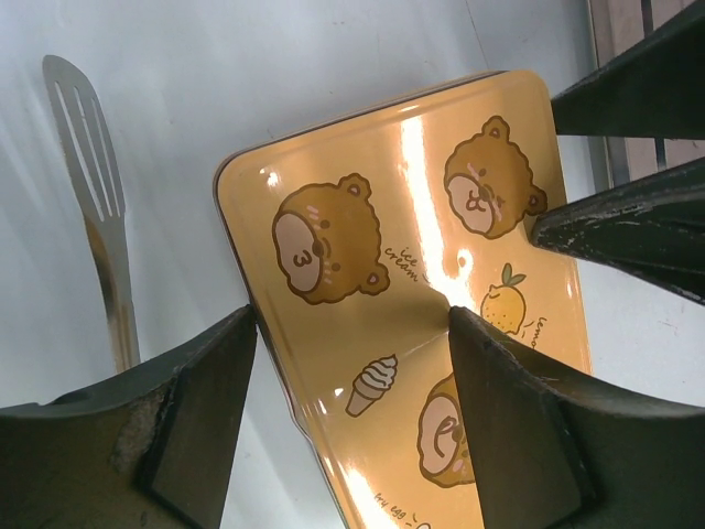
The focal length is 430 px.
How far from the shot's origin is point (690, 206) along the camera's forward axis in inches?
4.83

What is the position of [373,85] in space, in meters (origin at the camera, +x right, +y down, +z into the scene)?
(0.008, -0.082, 0.192)

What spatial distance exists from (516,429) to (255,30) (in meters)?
0.175

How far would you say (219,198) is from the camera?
129 millimetres

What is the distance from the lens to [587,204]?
0.139 meters

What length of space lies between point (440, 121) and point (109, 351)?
162 mm

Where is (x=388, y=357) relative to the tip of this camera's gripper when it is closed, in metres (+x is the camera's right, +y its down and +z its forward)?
(0.013, 0.014, 0.003)

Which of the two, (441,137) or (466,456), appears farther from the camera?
(466,456)

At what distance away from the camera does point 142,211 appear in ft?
0.579

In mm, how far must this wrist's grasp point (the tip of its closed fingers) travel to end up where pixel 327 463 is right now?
52

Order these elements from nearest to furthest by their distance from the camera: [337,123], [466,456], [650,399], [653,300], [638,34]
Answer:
[650,399]
[337,123]
[466,456]
[638,34]
[653,300]

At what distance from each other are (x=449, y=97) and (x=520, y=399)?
0.103 meters

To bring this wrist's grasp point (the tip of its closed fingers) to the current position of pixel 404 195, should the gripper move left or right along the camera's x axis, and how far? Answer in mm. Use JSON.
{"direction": "right", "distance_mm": 18}

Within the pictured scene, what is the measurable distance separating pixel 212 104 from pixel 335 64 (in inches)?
2.18

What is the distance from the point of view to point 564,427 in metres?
0.067

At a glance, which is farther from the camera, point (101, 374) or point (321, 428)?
point (101, 374)

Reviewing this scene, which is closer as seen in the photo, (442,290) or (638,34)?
(442,290)

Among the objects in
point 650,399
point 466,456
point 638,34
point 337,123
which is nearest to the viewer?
point 650,399

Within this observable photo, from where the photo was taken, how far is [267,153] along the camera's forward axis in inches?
5.12

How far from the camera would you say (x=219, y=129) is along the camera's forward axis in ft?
0.588

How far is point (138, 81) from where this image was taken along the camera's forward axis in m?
0.169

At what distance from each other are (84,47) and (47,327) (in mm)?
111

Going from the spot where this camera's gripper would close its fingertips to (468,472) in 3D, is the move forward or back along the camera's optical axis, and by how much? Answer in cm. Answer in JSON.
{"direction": "forward", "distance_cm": 2.2}

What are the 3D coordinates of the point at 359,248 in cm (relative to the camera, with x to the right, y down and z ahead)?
(0.1, -0.6, 14.3)

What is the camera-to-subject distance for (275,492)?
0.211 meters

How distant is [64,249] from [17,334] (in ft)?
0.129

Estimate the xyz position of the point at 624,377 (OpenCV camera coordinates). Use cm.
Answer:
(16.0, 6.6, 25.5)
